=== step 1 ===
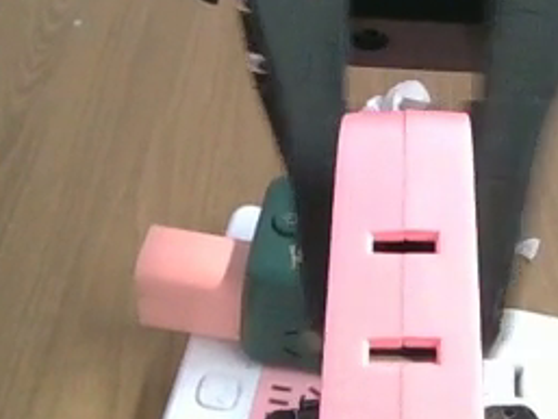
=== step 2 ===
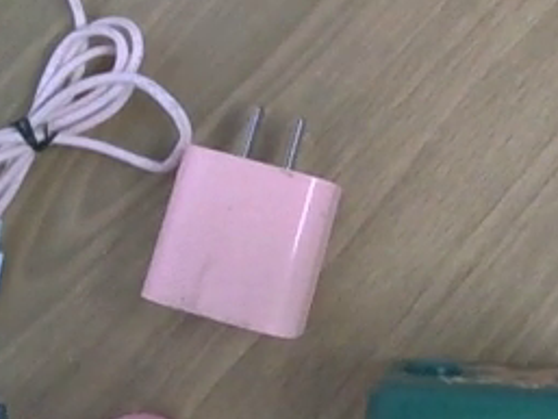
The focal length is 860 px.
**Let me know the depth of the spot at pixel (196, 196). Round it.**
22 centimetres

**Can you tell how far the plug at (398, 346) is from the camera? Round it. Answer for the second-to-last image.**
9 centimetres

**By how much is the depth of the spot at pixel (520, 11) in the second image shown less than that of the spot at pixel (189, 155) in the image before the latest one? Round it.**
25 centimetres

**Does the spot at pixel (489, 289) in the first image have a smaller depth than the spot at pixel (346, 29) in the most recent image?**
yep

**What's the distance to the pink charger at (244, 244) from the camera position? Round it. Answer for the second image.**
22 centimetres

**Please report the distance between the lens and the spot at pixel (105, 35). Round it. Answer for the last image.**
26 centimetres

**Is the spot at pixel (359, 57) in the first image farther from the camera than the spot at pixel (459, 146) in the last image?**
nope

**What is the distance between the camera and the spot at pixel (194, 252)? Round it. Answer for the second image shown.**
22 centimetres

